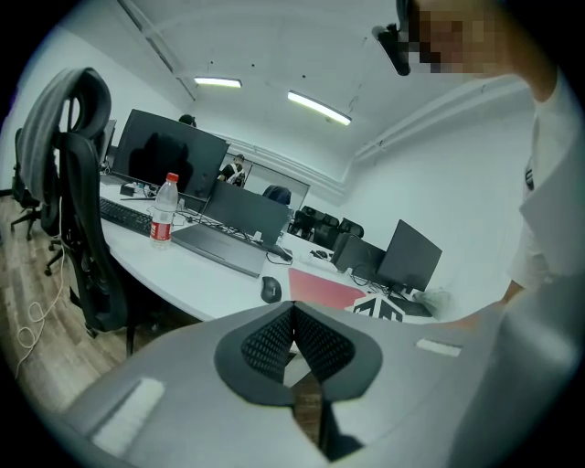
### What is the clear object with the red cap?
It is a plastic bottle with a red label.

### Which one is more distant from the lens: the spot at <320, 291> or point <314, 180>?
Point <314, 180>

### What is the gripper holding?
Nothing

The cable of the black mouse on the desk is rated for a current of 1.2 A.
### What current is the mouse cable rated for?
1.2 A

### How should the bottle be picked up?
Gently around its middle, kept upright

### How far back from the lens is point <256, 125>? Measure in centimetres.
306.2 cm

